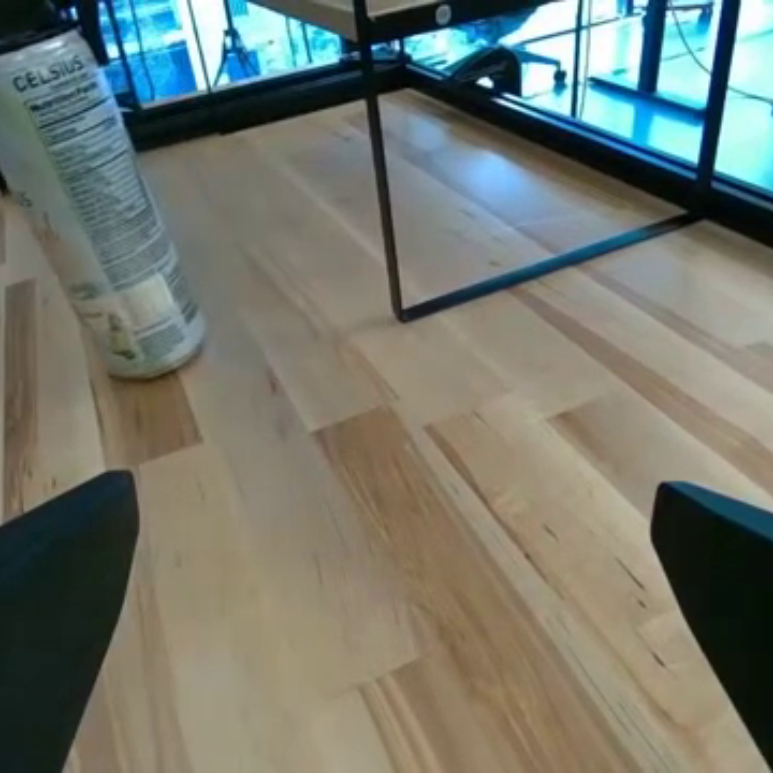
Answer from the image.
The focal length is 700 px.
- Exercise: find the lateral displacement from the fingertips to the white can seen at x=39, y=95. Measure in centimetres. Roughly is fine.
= 13 to the left
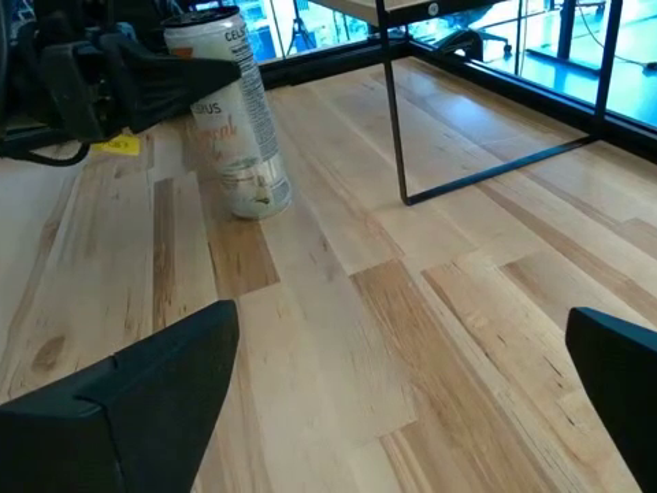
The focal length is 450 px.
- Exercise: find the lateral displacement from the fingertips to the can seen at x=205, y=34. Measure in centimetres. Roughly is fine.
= 12 to the left
